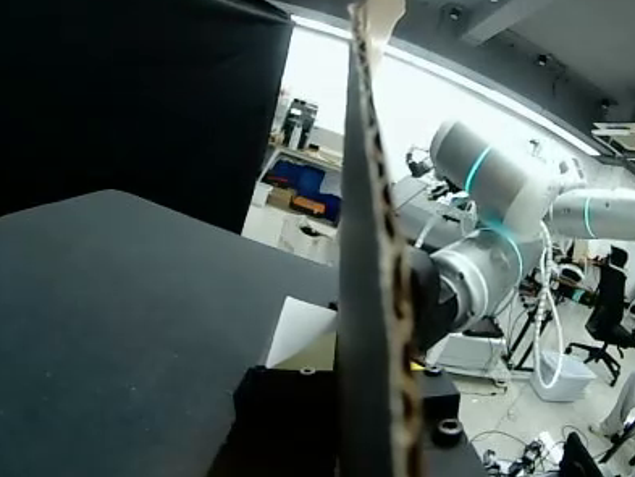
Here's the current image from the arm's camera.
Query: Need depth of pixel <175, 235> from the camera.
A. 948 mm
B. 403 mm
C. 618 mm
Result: C. 618 mm
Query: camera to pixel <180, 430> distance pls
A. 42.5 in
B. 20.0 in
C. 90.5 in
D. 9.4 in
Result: D. 9.4 in
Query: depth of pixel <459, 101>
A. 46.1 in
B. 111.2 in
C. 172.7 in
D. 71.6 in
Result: C. 172.7 in
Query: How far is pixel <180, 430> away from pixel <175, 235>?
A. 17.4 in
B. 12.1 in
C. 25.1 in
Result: A. 17.4 in
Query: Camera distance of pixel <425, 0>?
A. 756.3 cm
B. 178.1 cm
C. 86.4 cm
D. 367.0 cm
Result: D. 367.0 cm
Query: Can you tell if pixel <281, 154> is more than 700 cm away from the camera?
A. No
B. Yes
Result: A. No
